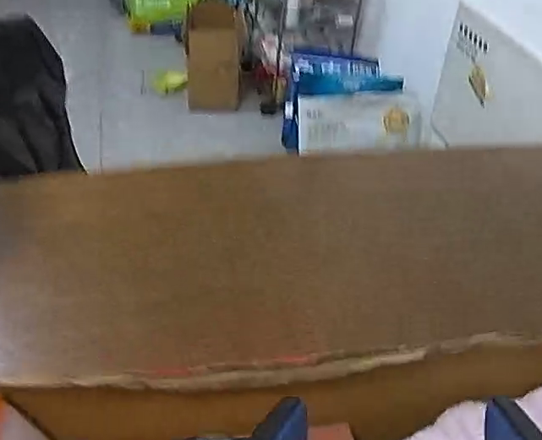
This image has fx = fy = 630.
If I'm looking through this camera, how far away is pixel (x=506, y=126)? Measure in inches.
47.1 in.
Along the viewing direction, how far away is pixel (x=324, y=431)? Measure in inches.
8.6 in.
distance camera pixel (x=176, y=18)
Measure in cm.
241.2 cm.
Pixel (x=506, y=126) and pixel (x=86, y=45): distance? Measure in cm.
180.3 cm.
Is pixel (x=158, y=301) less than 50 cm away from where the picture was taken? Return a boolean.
True
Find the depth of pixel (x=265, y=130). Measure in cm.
195.0 cm.
